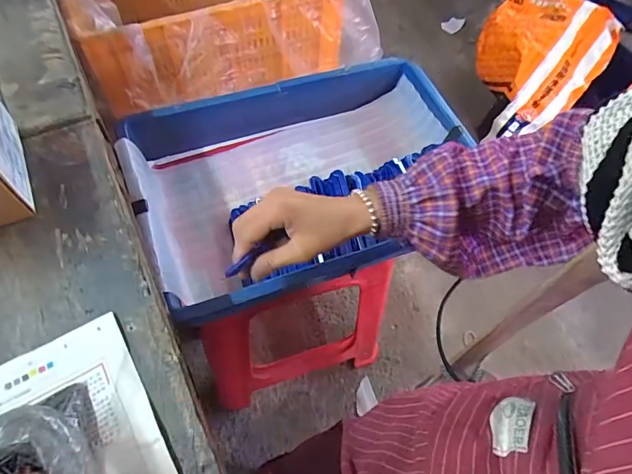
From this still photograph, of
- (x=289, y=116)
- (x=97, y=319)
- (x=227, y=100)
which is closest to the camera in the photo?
(x=97, y=319)

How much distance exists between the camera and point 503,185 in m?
0.372

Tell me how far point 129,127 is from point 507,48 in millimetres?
1023

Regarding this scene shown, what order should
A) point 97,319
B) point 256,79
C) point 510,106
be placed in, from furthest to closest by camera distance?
point 510,106 → point 256,79 → point 97,319

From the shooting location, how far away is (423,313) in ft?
3.309

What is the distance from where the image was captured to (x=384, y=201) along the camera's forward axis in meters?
0.383

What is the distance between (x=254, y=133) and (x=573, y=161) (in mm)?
409

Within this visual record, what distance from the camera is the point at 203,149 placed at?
595mm

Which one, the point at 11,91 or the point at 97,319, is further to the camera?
the point at 11,91

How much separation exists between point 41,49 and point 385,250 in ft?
1.392

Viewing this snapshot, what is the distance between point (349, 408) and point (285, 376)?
0.189m

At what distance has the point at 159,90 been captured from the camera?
71.4 centimetres

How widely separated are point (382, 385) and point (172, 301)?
624 millimetres

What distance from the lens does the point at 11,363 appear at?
1.008 feet

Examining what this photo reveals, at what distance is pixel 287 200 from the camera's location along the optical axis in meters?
0.373

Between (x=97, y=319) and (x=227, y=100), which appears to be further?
(x=227, y=100)

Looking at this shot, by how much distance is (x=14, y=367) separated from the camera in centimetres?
30.7

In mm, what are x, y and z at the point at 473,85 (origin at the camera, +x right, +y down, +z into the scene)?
(517, -499, 1409)

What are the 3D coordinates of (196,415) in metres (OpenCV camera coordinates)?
(-0.085, 0.127, 0.303)

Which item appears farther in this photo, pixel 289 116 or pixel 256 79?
pixel 256 79

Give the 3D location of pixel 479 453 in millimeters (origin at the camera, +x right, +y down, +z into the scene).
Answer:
(136, 179, 353)

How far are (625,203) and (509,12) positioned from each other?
1142 mm

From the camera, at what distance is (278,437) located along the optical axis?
87.0cm
